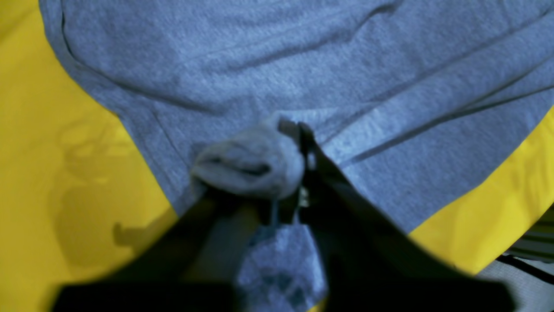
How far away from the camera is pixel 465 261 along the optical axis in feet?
0.65

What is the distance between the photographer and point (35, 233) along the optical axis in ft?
0.57

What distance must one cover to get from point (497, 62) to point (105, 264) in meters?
0.36

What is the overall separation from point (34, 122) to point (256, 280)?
21.3cm

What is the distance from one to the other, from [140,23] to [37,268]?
0.20m

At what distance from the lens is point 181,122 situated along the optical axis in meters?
0.18

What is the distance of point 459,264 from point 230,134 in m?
0.22

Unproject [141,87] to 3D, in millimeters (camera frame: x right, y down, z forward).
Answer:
(-107, -54, 178)

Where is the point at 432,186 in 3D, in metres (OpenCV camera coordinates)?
(0.126, 0.023, 0.196)

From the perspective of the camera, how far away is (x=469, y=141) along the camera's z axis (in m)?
0.20

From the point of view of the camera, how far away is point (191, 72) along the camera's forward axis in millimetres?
181

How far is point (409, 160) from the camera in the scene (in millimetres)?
197

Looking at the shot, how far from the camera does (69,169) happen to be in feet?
0.59

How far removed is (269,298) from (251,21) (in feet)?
0.73

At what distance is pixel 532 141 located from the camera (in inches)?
8.54

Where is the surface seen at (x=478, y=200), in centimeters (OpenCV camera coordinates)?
(17.3, 3.7, 20.4)

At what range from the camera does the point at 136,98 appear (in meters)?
0.18

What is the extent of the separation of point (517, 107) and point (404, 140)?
12.0 centimetres
